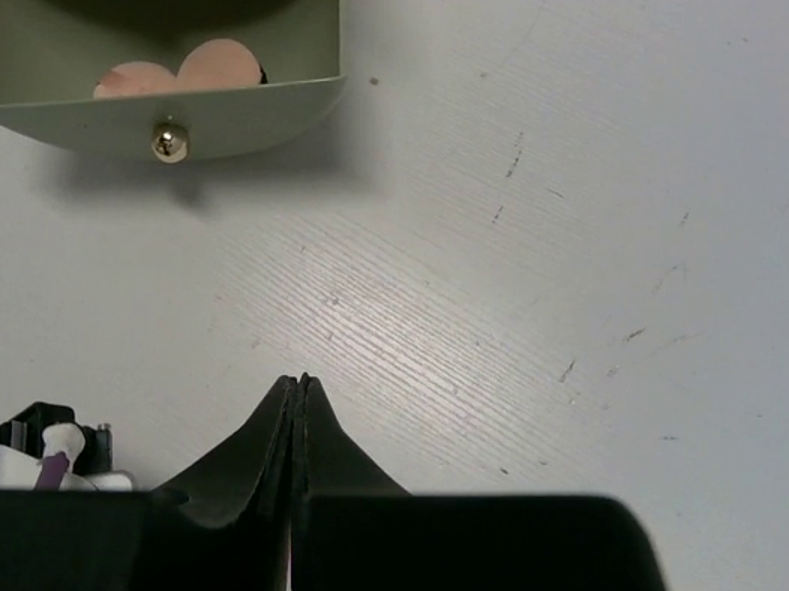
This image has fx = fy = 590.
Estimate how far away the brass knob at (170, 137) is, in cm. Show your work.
Actual size ≈ 2.3 cm
Opposite edges: (170, 122), (170, 162)
Apparent size = 162 - 122 = 40 px
Distance from the camera = focal length * actual size / apparent size = 590 * 2.3 / 40 = 33.9 cm
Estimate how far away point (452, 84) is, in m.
0.392
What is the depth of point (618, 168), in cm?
36.3
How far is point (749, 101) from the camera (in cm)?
36.1
